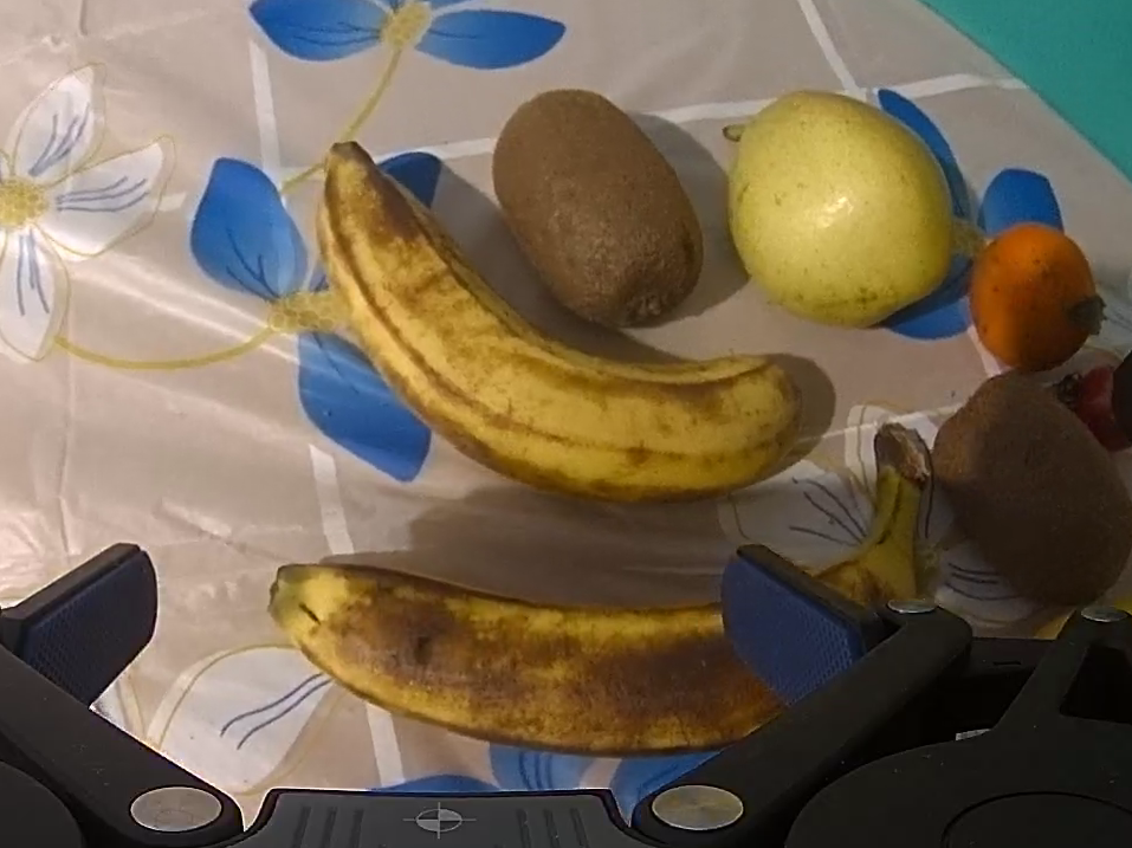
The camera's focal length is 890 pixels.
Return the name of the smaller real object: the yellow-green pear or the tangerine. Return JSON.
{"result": "tangerine"}
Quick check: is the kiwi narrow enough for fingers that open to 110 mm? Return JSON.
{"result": true}
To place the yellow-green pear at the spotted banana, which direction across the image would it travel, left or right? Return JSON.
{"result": "left"}
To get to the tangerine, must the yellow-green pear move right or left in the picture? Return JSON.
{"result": "right"}
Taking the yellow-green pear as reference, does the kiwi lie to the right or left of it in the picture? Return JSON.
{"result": "left"}
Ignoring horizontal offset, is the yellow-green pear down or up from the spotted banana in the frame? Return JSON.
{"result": "up"}
